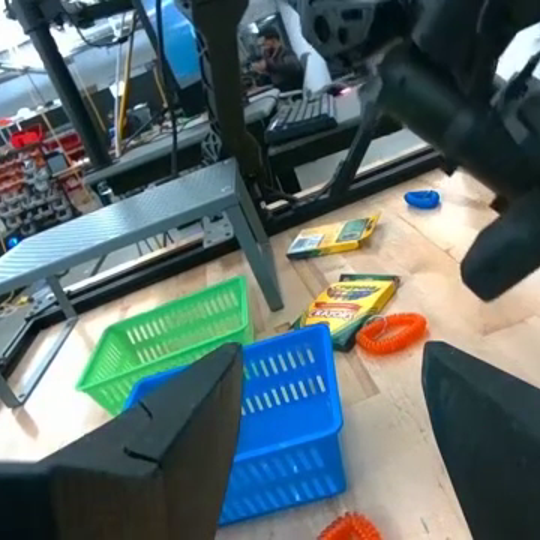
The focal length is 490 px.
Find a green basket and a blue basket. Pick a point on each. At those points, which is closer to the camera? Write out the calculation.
Green basket: pixel (159, 339), depth ≈ 49.0 cm
Blue basket: pixel (285, 470), depth ≈ 26.5 cm
Compare the depths: 26.5 < 49.0
Answer: blue basket
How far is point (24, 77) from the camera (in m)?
3.978
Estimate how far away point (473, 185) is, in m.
0.638
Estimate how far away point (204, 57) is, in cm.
54.6
